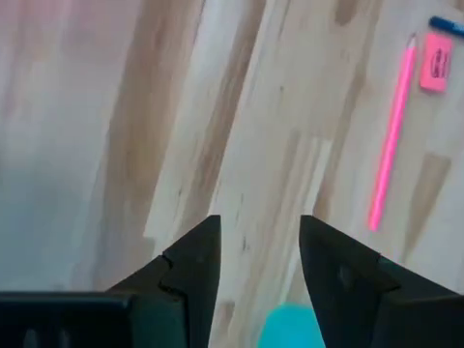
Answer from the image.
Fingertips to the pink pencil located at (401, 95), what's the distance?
23.4 cm
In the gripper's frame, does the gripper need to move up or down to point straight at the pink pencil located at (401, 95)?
Up
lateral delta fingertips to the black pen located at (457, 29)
Right: 18.7 cm
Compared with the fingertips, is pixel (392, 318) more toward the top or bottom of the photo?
Bottom
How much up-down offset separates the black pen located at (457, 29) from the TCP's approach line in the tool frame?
Up: 8.5 cm
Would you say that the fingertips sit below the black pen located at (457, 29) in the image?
Yes
